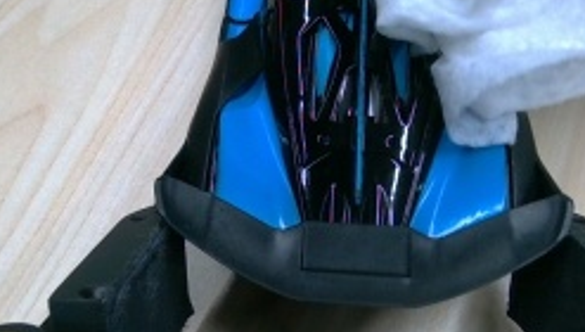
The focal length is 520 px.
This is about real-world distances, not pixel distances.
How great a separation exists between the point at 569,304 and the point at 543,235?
13 millimetres

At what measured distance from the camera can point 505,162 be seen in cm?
7.8

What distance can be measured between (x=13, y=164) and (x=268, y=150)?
0.084 metres

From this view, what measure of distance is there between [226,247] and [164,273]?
0.014m

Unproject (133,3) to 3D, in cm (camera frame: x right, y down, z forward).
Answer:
(-4.7, -4.8, 15.6)

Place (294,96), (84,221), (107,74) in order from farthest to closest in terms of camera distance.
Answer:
(107,74) > (84,221) > (294,96)

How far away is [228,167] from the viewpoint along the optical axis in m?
0.082

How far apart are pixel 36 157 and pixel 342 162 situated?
0.298ft

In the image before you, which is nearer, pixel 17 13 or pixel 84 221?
pixel 84 221

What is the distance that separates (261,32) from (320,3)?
0.46 inches

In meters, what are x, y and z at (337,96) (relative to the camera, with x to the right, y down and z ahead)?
(0.007, -0.011, 0.084)

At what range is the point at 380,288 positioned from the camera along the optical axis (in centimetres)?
6.6

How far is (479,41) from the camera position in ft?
0.248

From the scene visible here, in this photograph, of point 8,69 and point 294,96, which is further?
point 8,69

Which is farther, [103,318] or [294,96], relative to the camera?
[294,96]

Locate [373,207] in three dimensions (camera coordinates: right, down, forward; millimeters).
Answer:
(12, 6, 76)

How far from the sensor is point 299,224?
0.243 ft

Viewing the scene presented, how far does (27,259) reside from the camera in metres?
0.120

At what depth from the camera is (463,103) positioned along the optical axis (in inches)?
2.94

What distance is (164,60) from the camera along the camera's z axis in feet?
0.476

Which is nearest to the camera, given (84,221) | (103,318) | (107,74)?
(103,318)

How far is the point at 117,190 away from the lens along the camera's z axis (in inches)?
5.00
